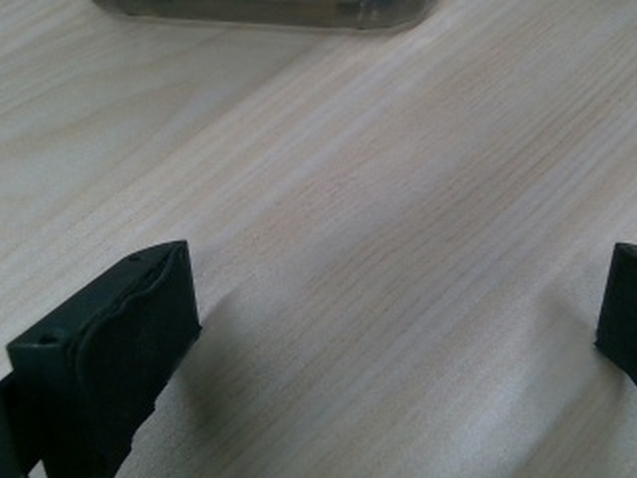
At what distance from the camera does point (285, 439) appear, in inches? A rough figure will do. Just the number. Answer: 4
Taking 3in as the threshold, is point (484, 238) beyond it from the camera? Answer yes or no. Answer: Yes.
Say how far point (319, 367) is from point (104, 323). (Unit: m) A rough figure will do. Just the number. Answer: 0.05
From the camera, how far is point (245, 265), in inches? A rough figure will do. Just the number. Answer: 4
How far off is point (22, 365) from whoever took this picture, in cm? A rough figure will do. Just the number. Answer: 6
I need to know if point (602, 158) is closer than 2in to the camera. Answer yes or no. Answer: No.
